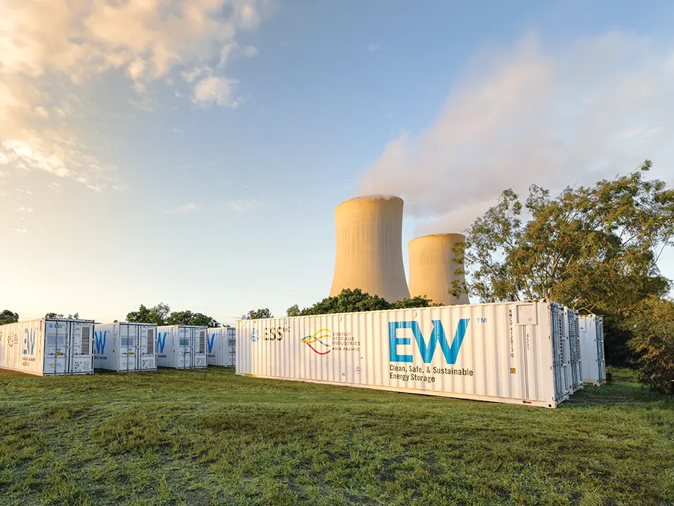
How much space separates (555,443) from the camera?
8.09 m

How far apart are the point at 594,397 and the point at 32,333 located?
26.6 meters

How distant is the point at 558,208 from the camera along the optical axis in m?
28.8

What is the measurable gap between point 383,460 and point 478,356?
293 inches

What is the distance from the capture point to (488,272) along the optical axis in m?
32.7

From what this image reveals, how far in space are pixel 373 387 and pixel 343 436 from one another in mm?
8268

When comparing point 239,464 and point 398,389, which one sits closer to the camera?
point 239,464

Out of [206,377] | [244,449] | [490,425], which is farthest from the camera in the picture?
[206,377]

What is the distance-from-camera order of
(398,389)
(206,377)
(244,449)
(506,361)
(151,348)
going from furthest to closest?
(151,348) > (206,377) > (398,389) > (506,361) > (244,449)

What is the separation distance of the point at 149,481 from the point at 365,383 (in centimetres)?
1114

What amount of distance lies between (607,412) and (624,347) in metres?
24.6

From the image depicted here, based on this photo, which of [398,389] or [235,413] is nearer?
[235,413]

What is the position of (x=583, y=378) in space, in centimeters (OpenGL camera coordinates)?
(1069, -545, -1887)

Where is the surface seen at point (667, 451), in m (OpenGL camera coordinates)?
(5.91, -3.55, -7.79)

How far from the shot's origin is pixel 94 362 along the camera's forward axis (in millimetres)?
27208

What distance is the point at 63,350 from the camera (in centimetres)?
2213

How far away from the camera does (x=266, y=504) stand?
543 centimetres

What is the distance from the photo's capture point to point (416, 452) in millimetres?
7333

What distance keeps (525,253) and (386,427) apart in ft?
79.9

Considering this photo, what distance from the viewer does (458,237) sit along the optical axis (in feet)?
141

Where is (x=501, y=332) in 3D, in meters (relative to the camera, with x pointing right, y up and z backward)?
(4.97, -2.40, -13.09)

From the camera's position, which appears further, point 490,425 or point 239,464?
point 490,425

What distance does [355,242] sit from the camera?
37555mm
